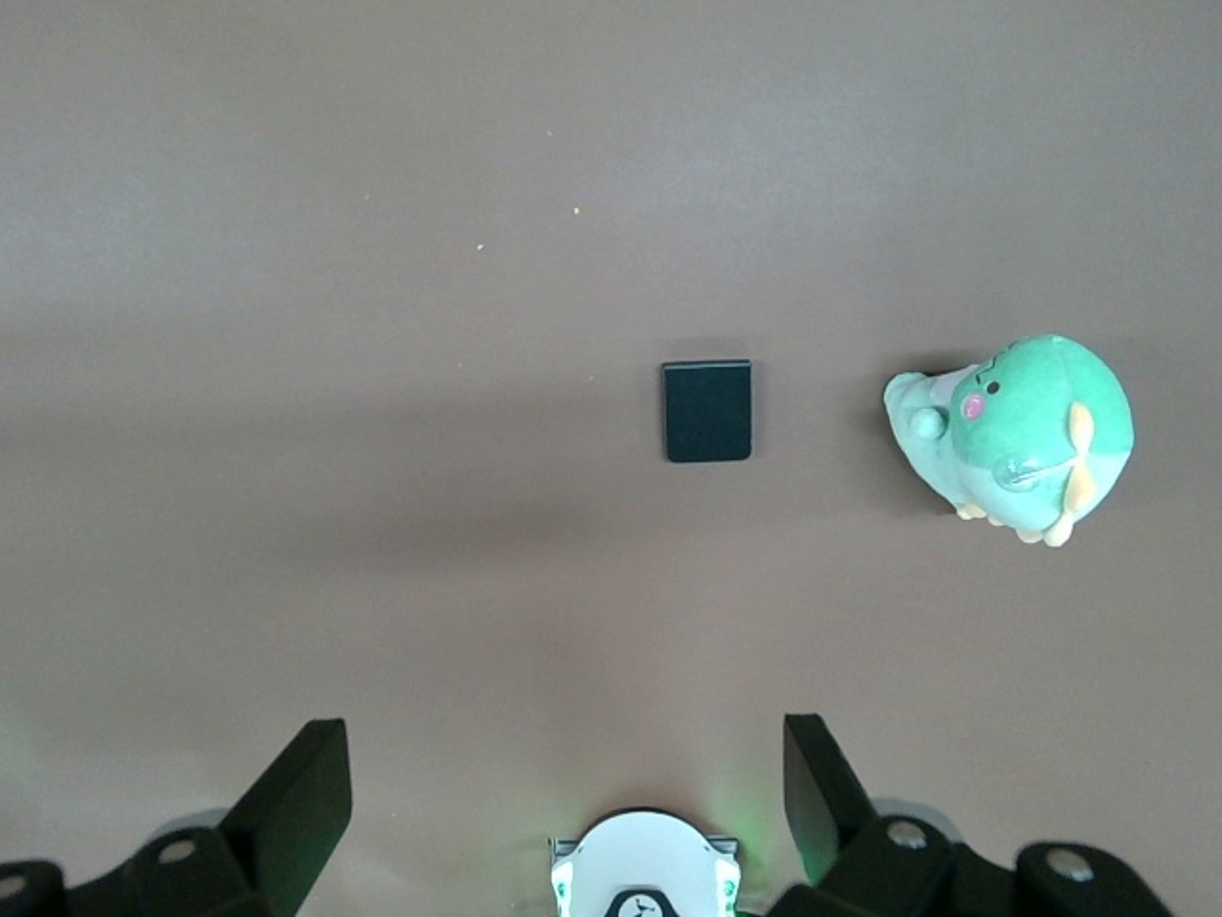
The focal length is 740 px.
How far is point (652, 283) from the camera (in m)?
0.60
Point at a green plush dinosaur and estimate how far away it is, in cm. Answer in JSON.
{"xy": [1011, 434], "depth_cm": 44.9}
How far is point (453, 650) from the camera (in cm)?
69.2
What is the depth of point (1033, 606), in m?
0.66
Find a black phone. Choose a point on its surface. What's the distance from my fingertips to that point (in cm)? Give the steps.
Where the fingertips would meet: pixel (566, 730), depth ~ 16.4 cm
Black phone: pixel (709, 411), depth ~ 61.1 cm
Ahead = object depth - fingertip depth = 61.1 - 16.4 = 44.7 cm
Right of the fingertips ~ 8.8 cm
Down from the fingertips ~ -10.1 cm
Straight-line distance = sqrt(ahead**2 + right**2 + down**2) = sqrt(44.7**2 + 8.8**2 + (-10.1)**2) = 46.7 cm
